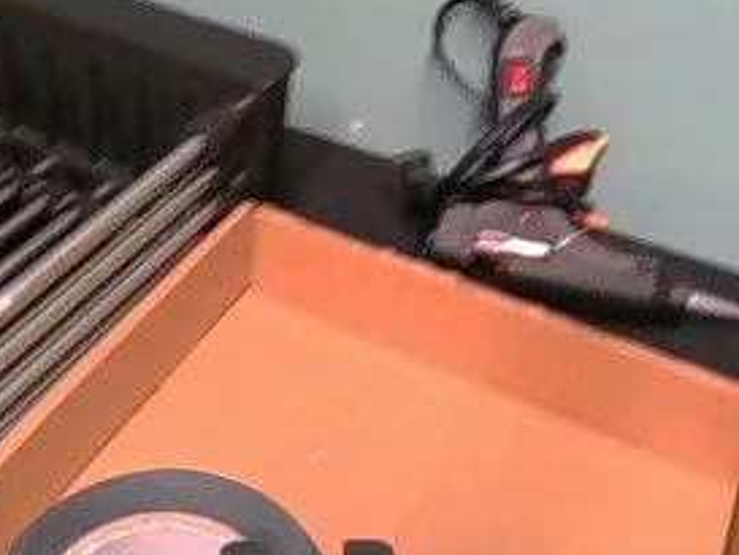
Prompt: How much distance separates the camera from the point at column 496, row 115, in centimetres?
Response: ~42.9 centimetres.

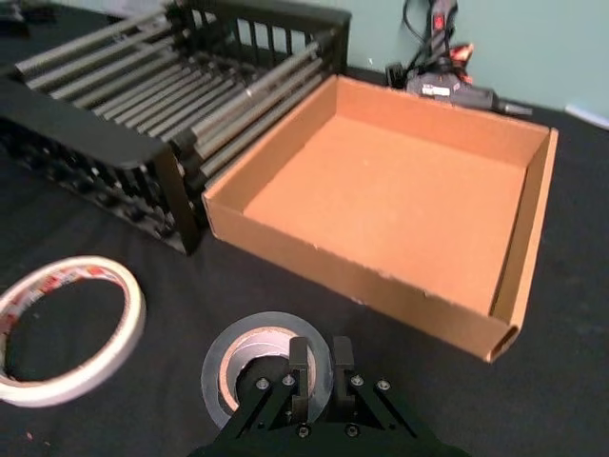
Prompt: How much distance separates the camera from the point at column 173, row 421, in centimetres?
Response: ~19.2 centimetres.

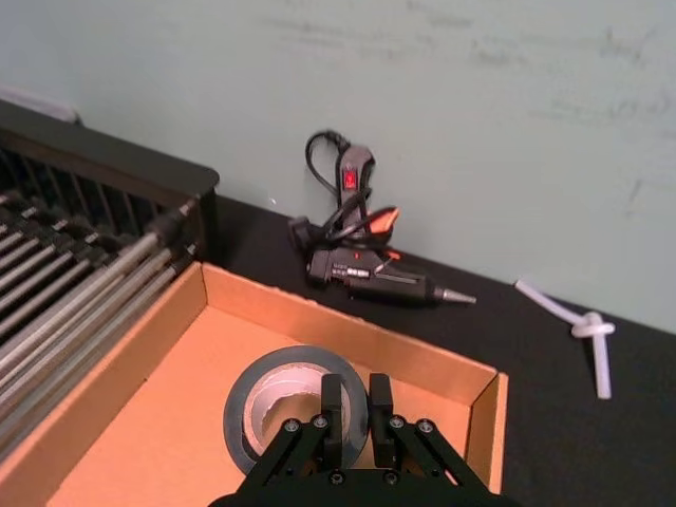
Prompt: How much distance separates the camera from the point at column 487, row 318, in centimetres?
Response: ~31.1 centimetres.

